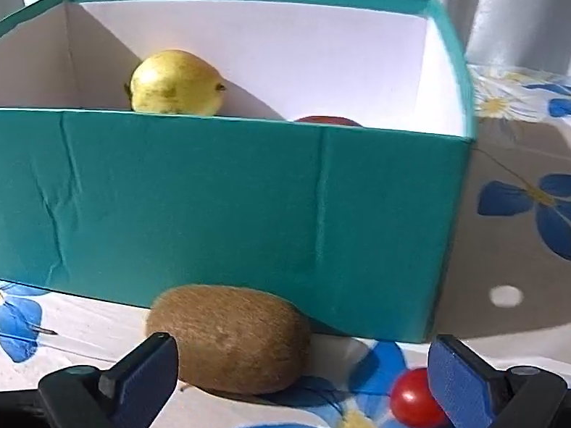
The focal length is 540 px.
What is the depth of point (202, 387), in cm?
22.6
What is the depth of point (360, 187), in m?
0.198
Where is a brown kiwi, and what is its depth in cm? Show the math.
Pixel: (232, 338)
Edge pixels: (220, 396), (232, 286)
Size in pixels = √((232 − 220)² + (396 − 286)²) = 111 px
True size ≈ 4.6 cm
Depth = focal length × true size / size in pixels = 540 × 4.6 / 111 = 22.4 cm
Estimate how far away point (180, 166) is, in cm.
20.2
